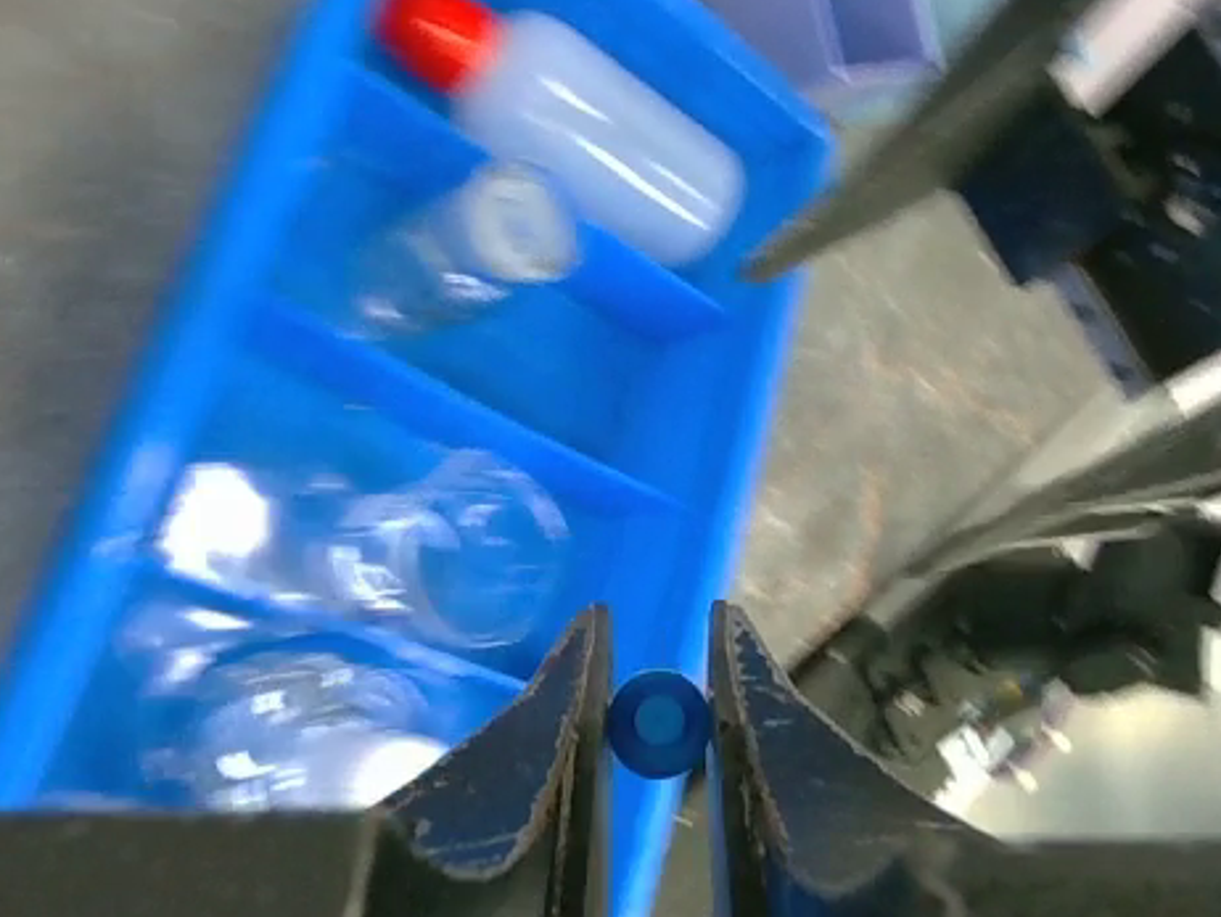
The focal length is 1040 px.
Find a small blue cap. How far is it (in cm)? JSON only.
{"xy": [656, 725], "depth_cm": 12.5}
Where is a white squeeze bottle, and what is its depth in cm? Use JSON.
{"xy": [593, 120], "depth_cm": 38.7}
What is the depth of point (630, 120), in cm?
39.5
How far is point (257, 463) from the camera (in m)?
0.350
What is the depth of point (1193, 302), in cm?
25.8
